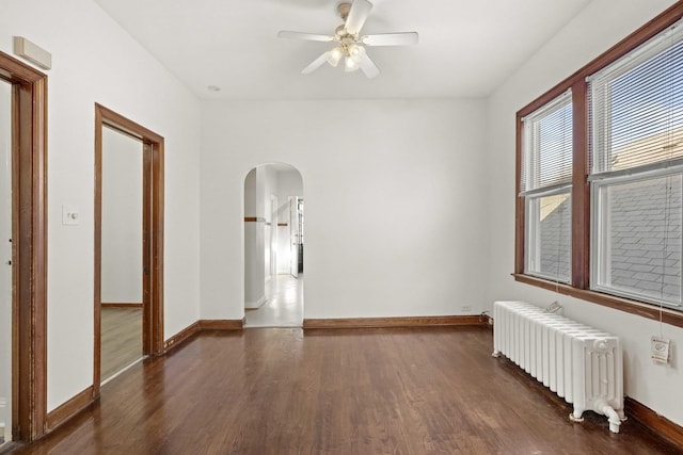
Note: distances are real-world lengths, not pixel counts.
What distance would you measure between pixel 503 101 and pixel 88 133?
399cm

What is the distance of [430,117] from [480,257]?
6.02 ft

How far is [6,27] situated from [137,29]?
1180 mm

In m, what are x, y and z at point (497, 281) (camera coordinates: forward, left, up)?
(4.33, -1.81, -0.63)

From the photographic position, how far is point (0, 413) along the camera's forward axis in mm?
2090

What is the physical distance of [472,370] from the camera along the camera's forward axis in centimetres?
316

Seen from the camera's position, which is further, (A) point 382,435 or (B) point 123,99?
(B) point 123,99

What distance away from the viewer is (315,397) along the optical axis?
2645 millimetres

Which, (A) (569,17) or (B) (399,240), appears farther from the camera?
(B) (399,240)

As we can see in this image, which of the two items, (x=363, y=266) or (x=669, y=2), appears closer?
(x=669, y=2)

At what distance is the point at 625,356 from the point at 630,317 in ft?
0.88

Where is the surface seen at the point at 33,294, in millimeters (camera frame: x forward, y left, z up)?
(2119, 1746, -381)

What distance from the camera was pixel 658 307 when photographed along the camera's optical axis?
215 centimetres

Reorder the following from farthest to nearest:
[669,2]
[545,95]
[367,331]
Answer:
[367,331], [545,95], [669,2]

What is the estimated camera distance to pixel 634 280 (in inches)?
95.4

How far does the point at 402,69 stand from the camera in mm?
3742

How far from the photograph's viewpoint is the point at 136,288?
5.51 meters

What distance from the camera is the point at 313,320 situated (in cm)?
454

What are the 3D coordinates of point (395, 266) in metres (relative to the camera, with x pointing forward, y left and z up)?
(4.60, -0.66, -0.49)

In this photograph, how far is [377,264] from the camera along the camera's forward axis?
4590 millimetres

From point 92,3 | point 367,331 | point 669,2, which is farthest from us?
point 367,331

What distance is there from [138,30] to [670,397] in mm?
4398

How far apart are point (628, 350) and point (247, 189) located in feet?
15.5
